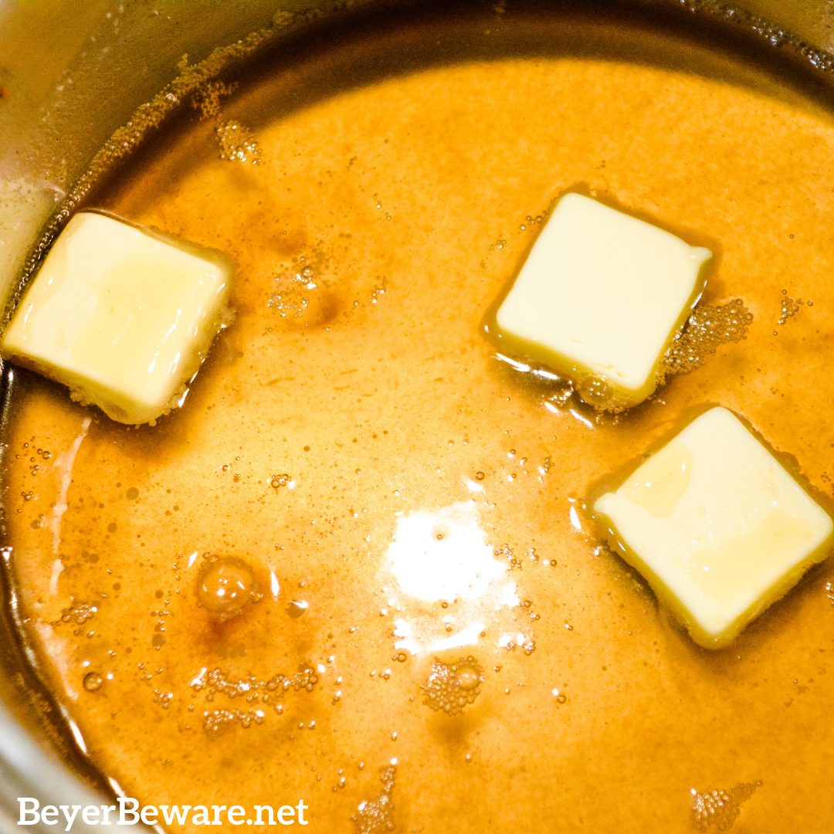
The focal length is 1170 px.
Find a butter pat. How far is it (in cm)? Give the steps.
Position in the image: (601, 299)
Edges: (554, 368), (652, 225)
Apparent size = √((652 - 554)² + (368 - 225)²) = 173 px
Real size ≈ 3.5 cm
Distance = focal length · real size / apparent size = 1170 · 3.5 / 173 = 23.7 cm
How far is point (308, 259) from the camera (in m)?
0.246
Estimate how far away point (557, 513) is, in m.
0.235
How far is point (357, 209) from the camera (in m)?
0.249
